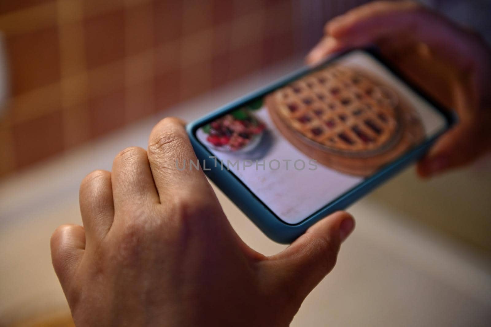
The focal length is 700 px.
How far off is the smartphone from whoever took this picture? Reply in plain English.
Answer: Seen from the camera, the smartphone lies at a depth of 0.436 metres.
Camera-to-blue phone case range? Reply in plain English.
Answer: The range from the camera to the blue phone case is 0.411 metres.
Depth to the point at <429, 26>, please. Reply in plain English.
Answer: By my estimate, the point at <429, 26> is 0.586 metres from the camera.
How far into the scene is the point at <334, 89>, counting from the camera? Reply in plain English.
Answer: The z-distance from the camera to the point at <334, 89> is 0.474 metres.
How far back from the lens is the point at <446, 265>? Reply in plain English.
Answer: The distance between the lens and the point at <446, 265> is 0.600 metres.
